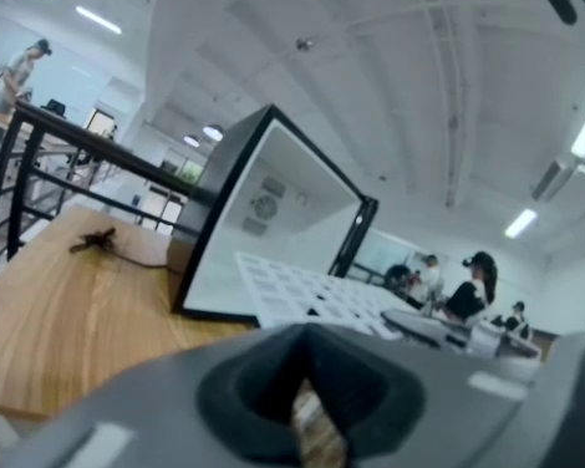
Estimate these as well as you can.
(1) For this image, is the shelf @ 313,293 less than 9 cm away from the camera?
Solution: nope
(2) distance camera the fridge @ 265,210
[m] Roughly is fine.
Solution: 0.61 m
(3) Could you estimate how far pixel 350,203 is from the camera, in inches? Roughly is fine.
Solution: 23 in
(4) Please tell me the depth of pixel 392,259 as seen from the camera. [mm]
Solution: 4400 mm
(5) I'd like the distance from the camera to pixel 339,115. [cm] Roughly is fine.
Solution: 310 cm
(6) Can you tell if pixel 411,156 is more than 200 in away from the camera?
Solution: nope
